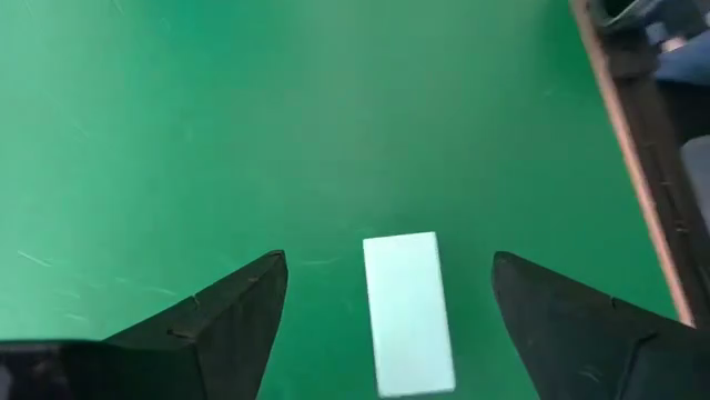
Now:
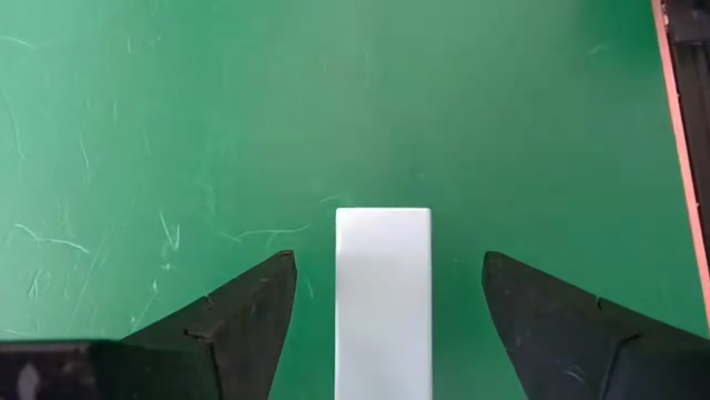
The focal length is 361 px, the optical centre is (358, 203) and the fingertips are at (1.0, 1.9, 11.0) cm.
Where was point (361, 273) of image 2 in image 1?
[387, 289]
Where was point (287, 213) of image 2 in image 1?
[322, 249]
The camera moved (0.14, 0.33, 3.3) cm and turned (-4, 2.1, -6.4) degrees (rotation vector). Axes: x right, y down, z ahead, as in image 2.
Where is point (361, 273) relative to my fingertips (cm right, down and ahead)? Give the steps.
Match in image 1: (387, 289)
Lens distortion: small
Corrected for the turn = (387, 289) rotated by (4, -2.1, 6.4) degrees = (365, 265)
Disparity in y = 265 - 273 = -8 px, too small to triangulate
Estimated depth ~ 9.4 cm
Right of the camera = (x - centre x) * depth / focal length = (361 - 358) * 9.4 / 361 = 0.1 cm
Down from the camera = (y - centre y) * depth / focal length = (273 - 203) * 9.4 / 361 = 1.8 cm
Offset = (right, down, depth) - fingertips = (0.1, 1.8, 9.4) - (1.0, 1.9, 11.0) = (-0.9, -0.1, -1.6) cm
Between the fingers? yes
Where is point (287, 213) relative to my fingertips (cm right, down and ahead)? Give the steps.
Match in image 1: (322, 249)
Lens distortion: small
Corrected for the turn = (322, 249) rotated by (4, -2.1, 6.4) degrees = (305, 219)
Disparity in x = 305 - 287 = 18 px
Pixels from centre = 305 - 358 = -53 px
Depth = (focal length * move right - pixels from centre * move ahead) / disparity = (361 * 0.14 - (-53) * 3.3) / 18 = (50.54 - (-174.9)) / 18 = 225.44 / 18 = 12.5 cm
Right of the camera = (x - centre x) * depth / focal length = (287 - 358) * 12.5 / 361 = -2.5 cm
Down from the camera = (y - centre y) * depth / focal length = (213 - 203) * 12.5 / 361 = 0.3 cm
Offset = (right, down, depth) - fingertips = (-2.5, 0.3, 12.5) - (1.0, 1.9, 11.0) = (-3.5, -1.6, 1.5) cm
Between the fingers? no
